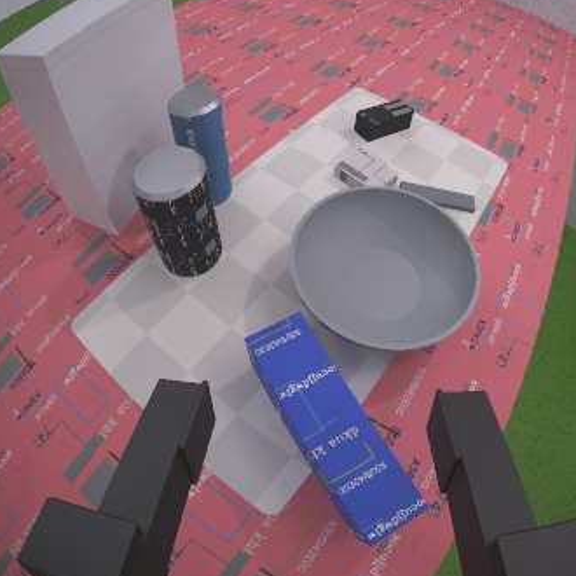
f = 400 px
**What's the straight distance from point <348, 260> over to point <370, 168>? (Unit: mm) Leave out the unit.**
132

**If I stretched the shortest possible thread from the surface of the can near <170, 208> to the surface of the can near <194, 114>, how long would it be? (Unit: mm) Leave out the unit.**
28

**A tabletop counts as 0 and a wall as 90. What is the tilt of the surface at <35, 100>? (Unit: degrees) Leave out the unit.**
90

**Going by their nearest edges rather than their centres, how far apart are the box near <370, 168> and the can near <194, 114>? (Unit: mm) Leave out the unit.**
124

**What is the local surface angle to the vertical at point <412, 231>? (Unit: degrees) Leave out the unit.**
50

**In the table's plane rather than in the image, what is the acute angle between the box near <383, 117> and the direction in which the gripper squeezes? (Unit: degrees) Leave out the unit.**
35

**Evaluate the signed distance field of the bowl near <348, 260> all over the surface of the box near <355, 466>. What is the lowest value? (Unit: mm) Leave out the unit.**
12

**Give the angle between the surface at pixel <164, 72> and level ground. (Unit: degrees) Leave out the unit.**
90

